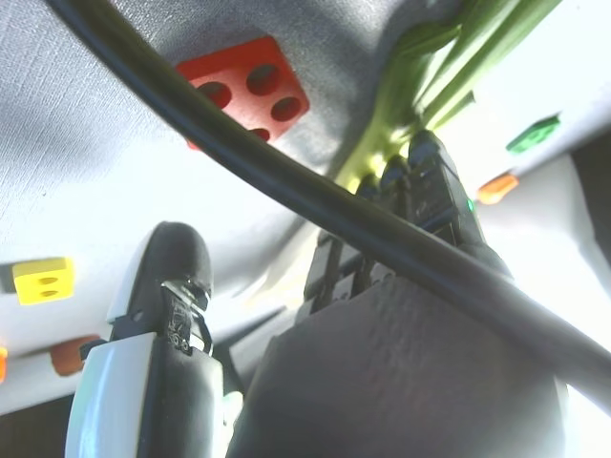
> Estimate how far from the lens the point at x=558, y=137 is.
About 36.7 centimetres.
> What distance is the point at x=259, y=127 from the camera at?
Depth: 12.7 centimetres.
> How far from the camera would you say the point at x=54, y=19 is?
About 7.5 centimetres.
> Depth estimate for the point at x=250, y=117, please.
I'd say 12.1 centimetres.
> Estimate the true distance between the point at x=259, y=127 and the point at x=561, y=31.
My estimate is 17.3 centimetres.
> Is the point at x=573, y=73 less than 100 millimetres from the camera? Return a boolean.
false
